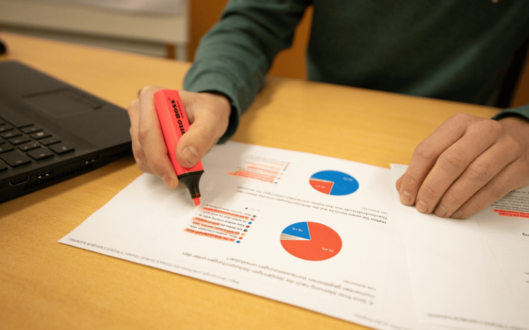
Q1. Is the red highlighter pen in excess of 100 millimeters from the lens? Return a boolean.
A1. True

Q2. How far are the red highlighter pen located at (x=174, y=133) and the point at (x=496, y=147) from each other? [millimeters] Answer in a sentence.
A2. A string stretched from the red highlighter pen located at (x=174, y=133) to the point at (x=496, y=147) would measure 254 millimeters.

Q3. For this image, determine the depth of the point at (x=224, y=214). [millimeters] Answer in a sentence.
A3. In camera coordinates, the point at (x=224, y=214) has a depth of 323 millimeters.

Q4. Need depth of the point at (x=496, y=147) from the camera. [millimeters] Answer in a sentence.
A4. By my estimate, the point at (x=496, y=147) is 329 millimeters from the camera.

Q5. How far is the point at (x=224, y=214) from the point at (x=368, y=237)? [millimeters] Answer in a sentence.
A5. The Euclidean distance from the point at (x=224, y=214) to the point at (x=368, y=237) measures 109 millimeters.

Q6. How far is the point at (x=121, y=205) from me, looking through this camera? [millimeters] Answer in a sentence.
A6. The point at (x=121, y=205) sits 331 millimeters from the camera.

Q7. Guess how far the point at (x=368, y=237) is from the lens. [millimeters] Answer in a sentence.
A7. The point at (x=368, y=237) has a depth from the camera of 304 millimeters.

